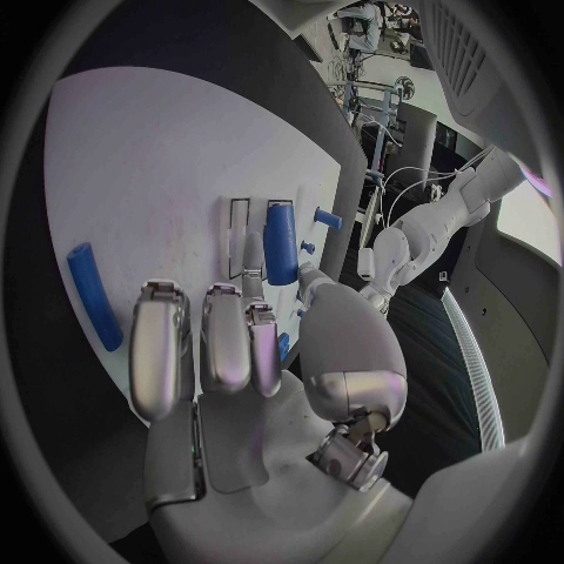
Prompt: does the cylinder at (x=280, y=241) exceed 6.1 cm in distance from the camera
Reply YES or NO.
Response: YES

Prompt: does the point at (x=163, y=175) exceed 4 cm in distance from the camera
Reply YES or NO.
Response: YES

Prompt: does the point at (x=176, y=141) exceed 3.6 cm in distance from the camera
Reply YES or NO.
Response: YES

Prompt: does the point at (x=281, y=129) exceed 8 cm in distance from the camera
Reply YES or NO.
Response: YES

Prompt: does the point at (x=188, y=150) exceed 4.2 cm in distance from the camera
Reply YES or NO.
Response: YES

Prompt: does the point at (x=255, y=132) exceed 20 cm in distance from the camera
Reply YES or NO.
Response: NO

